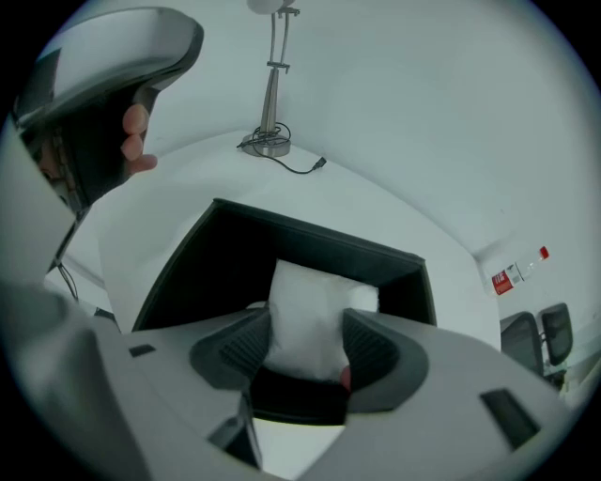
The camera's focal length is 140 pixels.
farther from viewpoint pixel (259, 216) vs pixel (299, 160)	pixel (299, 160)
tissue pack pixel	(305, 305)
